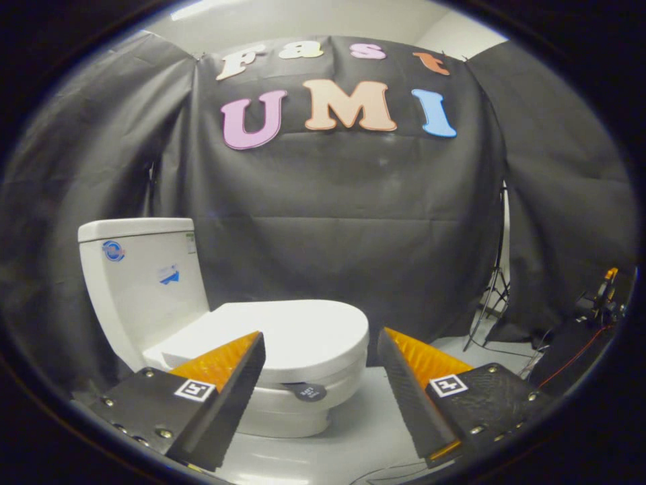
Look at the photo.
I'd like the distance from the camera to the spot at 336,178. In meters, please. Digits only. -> 0.765
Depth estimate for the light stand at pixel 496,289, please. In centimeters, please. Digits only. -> 92.0
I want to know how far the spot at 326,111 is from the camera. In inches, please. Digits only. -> 28.9
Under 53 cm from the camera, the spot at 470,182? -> no
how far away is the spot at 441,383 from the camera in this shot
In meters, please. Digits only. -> 0.062
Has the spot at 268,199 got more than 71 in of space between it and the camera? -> no
